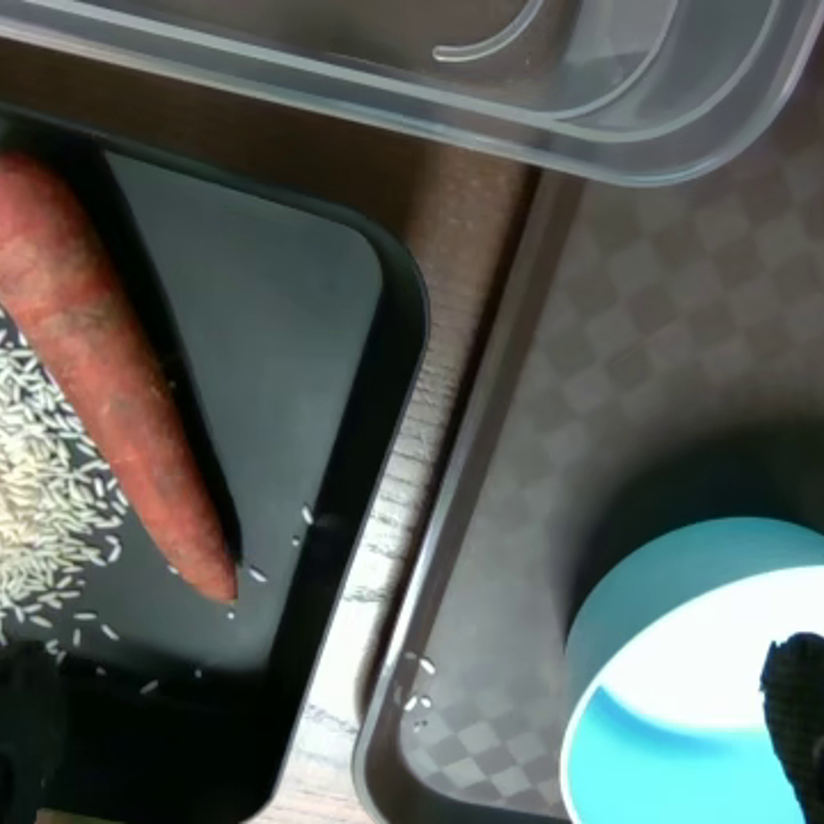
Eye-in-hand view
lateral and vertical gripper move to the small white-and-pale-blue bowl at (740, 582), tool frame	8 centimetres to the right and 4 centimetres down
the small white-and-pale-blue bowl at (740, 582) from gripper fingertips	12 centimetres
